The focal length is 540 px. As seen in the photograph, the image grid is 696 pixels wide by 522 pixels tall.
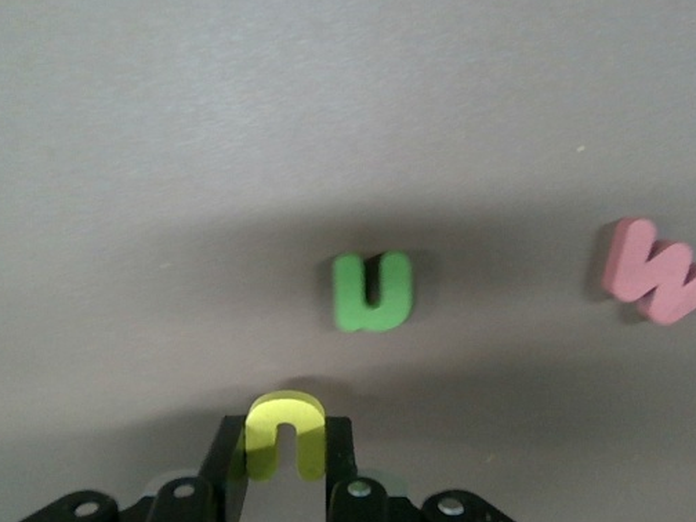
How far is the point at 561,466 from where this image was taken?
0.612 ft

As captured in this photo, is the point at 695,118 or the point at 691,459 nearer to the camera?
the point at 695,118

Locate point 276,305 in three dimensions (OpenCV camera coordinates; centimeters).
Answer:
(-2.3, 1.5, 17.4)

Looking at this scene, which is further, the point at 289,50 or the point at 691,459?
the point at 691,459

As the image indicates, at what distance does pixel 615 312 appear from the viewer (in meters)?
0.178

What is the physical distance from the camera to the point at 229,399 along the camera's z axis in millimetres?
179

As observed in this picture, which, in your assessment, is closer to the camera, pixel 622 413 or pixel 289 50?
pixel 289 50

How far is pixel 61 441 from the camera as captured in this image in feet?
0.592

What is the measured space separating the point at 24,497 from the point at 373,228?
0.509 feet

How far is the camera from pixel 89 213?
166 mm

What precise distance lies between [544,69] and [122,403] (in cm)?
17.4

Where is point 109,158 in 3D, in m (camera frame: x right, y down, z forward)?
(-0.075, -0.032, 0.163)

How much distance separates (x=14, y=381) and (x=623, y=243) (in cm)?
20.3

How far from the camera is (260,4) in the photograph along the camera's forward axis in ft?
0.514

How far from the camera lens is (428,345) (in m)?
0.178

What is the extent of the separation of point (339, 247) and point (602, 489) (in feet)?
0.403

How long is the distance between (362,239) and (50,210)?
0.101m

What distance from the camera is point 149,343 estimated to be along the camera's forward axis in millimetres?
175

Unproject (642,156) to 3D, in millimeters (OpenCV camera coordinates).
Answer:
(91, -32, 169)

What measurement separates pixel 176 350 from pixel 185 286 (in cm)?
2.2

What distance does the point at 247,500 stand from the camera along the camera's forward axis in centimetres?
18.6
